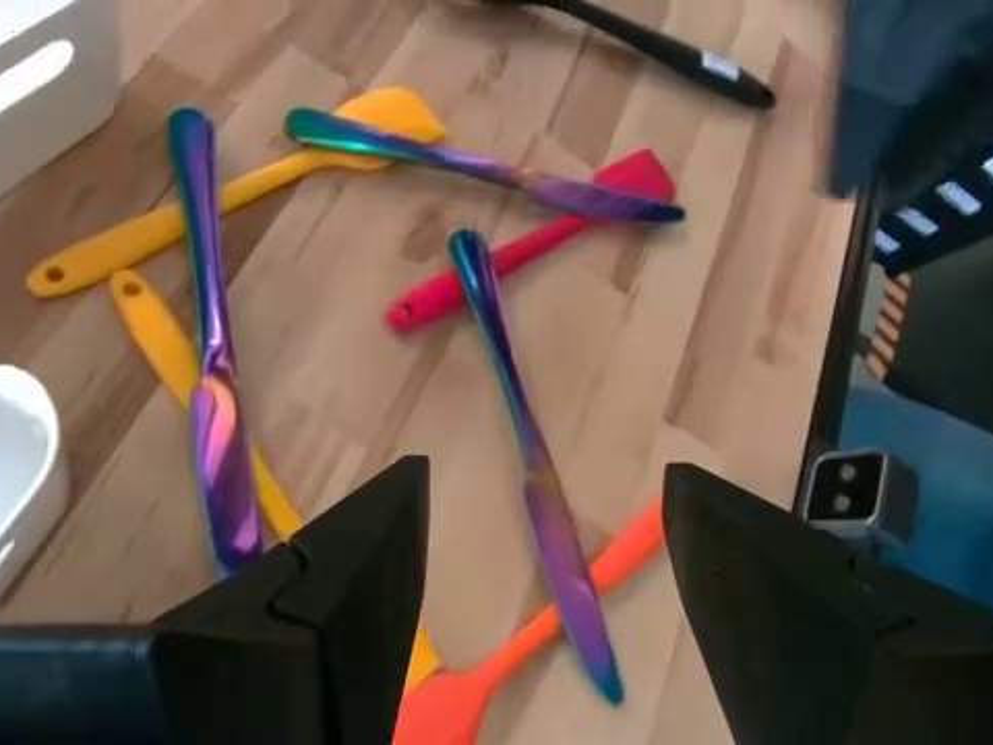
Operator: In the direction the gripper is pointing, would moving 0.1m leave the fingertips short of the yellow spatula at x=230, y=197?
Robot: Yes
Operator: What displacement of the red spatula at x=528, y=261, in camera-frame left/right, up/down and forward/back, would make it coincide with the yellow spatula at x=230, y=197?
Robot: Left by 0.137m, up by 0.019m and back by 0.057m
